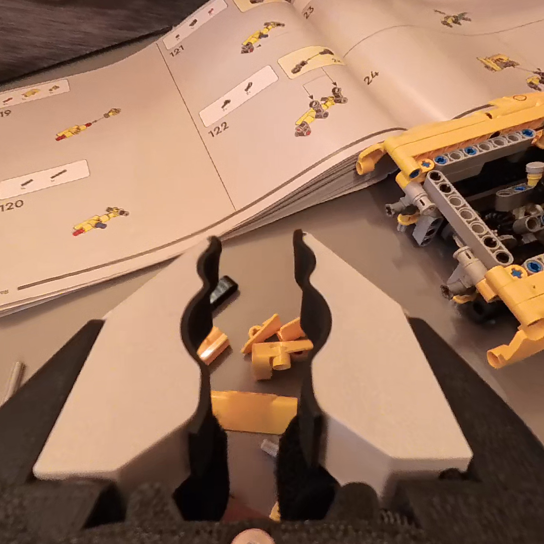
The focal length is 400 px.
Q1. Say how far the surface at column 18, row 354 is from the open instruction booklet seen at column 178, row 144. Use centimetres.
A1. The surface at column 18, row 354 and the open instruction booklet seen at column 178, row 144 sit about 15 cm from each other.

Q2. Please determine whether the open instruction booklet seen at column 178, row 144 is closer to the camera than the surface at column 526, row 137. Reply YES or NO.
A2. NO

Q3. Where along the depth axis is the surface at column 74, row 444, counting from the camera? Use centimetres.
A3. From the lens, the surface at column 74, row 444 is about 7 cm away.

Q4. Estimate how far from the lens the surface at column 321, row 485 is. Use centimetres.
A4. Relative to the camera, the surface at column 321, row 485 sits at a depth of 15 cm.

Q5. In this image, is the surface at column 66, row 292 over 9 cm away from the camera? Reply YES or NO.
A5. YES

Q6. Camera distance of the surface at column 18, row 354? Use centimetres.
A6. Looking through the camera, the surface at column 18, row 354 is about 19 cm away.

